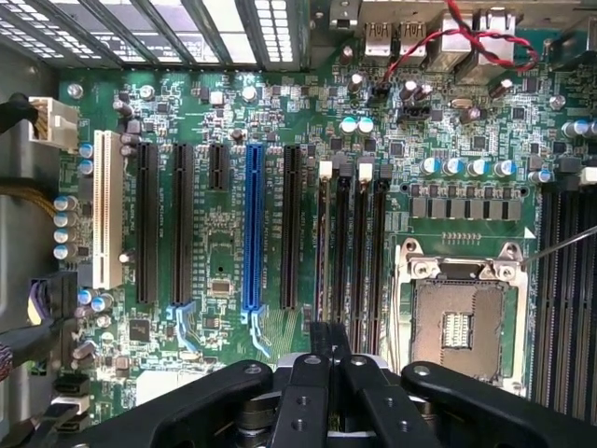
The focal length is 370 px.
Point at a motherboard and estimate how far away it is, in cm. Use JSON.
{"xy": [252, 207], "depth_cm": 20.1}
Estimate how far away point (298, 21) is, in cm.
15.1
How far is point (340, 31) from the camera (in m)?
0.192
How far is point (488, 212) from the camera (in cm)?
19.9
